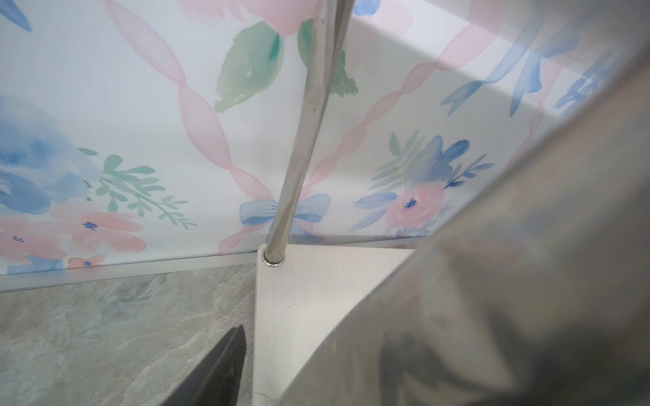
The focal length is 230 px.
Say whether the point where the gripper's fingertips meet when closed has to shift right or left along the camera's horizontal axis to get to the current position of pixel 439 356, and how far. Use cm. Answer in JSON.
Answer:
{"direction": "right", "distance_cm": 7.9}

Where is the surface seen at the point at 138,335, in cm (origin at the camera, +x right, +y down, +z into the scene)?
(-21.0, 13.7, 26.3)

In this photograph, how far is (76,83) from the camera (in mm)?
187

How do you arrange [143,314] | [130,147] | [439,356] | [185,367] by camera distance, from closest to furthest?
1. [439,356]
2. [130,147]
3. [185,367]
4. [143,314]

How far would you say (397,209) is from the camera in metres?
0.452

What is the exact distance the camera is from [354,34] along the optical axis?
0.224m

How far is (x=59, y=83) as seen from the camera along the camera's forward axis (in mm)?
184

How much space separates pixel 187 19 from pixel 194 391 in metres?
0.235

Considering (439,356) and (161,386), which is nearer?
(439,356)

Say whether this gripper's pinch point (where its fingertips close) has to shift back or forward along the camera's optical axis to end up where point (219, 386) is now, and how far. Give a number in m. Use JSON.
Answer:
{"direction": "back", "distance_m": 0.023}

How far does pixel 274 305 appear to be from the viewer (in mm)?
262

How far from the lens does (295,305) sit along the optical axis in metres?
0.269

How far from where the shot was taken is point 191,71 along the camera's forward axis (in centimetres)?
20.5

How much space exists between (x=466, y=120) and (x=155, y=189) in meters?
0.435

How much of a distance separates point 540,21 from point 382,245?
372mm

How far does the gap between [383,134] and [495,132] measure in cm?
21.9

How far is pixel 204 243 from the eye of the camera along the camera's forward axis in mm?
350

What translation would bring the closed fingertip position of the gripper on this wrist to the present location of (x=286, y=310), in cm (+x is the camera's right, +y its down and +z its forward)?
(-3.7, 5.9, 16.8)

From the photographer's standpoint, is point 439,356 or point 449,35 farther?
point 449,35

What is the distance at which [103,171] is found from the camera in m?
0.238

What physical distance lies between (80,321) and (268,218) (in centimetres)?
24.1

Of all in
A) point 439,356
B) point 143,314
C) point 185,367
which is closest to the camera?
point 439,356

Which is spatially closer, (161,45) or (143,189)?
(161,45)

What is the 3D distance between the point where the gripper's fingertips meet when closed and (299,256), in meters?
0.223

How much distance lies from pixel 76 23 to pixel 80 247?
246 millimetres

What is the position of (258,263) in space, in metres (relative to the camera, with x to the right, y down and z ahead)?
(-0.078, 0.066, 0.292)

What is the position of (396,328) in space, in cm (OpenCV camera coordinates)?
(5.0, 7.2, 14.7)
